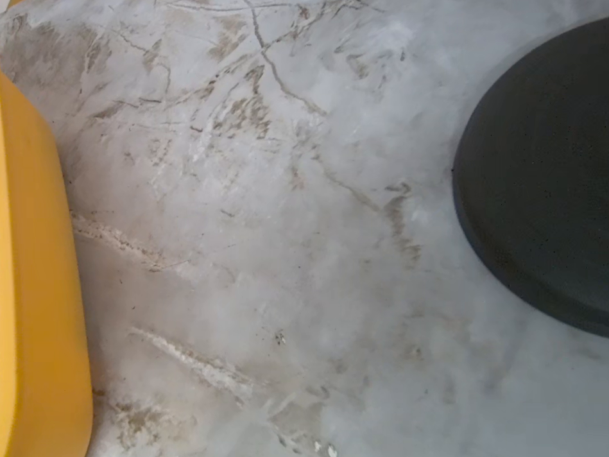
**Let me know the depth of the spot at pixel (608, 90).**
0.182 m

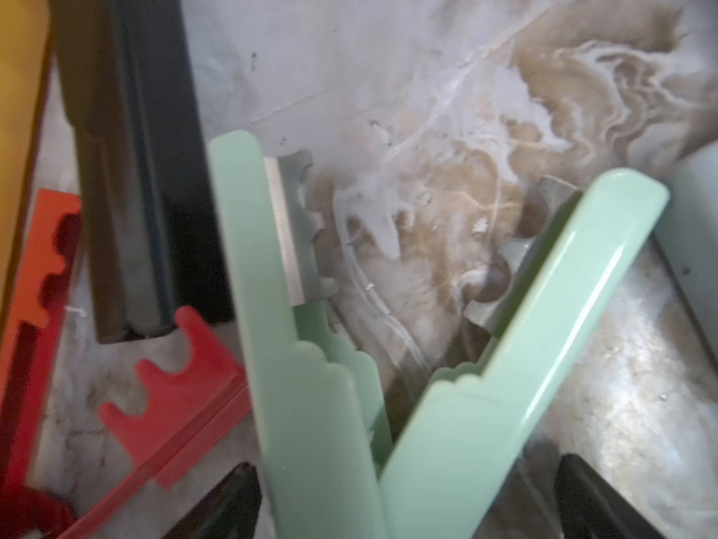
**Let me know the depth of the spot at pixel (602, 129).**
0.091 m

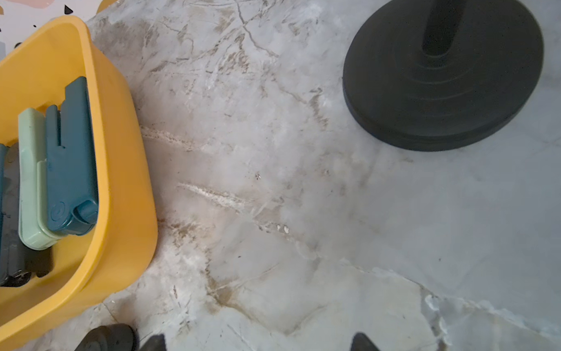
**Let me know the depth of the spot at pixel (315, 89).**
0.227 m

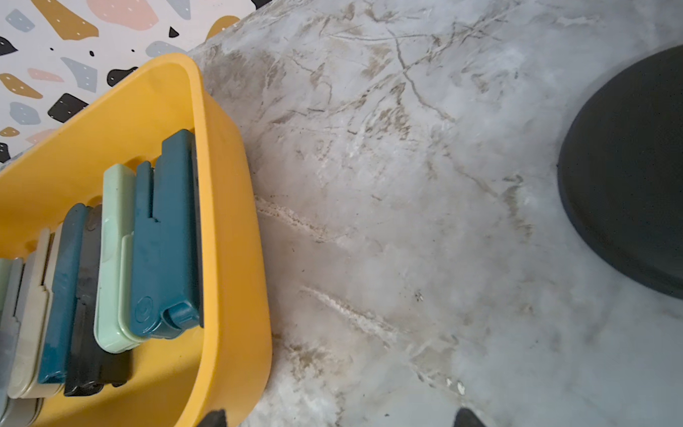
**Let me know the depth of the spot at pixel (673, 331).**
0.138 m

